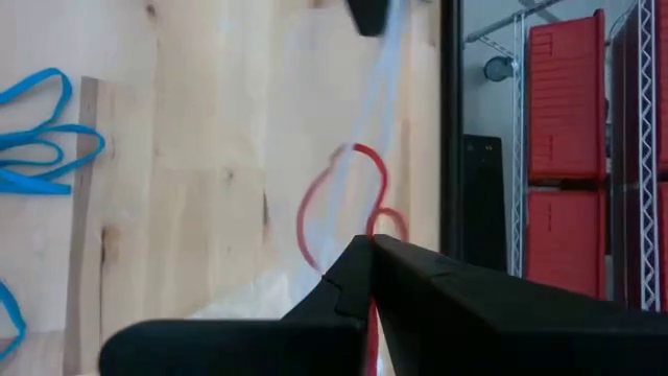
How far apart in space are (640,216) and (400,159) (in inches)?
33.72

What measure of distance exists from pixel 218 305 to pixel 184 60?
0.631ft

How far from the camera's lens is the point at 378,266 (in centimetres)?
8.7

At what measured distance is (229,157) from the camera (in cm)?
27.4

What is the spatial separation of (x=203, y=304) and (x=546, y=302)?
259 millimetres

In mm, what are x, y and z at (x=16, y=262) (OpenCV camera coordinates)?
(-192, 44, 202)

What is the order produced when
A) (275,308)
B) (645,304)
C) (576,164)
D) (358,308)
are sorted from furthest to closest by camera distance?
(576,164) → (645,304) → (275,308) → (358,308)

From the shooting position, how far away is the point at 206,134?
10.43 inches

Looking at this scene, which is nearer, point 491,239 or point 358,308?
point 358,308

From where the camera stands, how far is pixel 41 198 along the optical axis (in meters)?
0.209

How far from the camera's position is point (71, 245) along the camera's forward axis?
0.216 meters

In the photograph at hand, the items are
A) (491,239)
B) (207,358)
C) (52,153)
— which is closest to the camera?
(207,358)

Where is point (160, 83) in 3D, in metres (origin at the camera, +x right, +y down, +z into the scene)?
(-0.129, -0.079, 0.248)

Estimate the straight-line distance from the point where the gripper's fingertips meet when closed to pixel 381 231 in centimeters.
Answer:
25.7

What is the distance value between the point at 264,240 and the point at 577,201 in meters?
1.136

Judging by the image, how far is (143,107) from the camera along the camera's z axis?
24.1cm

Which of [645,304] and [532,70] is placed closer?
[645,304]

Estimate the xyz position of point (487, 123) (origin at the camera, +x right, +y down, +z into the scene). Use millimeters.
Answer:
(769, -335, 1698)

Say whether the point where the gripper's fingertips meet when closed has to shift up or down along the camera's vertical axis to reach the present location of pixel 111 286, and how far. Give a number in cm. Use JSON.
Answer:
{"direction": "down", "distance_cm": 4.7}

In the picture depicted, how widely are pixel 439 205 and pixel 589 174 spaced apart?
3.078 ft

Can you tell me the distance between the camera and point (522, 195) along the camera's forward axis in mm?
1148

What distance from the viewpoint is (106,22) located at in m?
0.231

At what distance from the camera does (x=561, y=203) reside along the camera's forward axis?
1.086 m

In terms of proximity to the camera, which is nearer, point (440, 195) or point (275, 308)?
point (275, 308)

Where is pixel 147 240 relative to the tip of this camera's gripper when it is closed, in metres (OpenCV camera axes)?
(-0.145, 0.018, 0.131)

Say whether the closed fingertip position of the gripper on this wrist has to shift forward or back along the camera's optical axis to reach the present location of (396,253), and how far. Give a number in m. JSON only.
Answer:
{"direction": "back", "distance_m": 0.026}

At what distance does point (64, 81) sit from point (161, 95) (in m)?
0.056
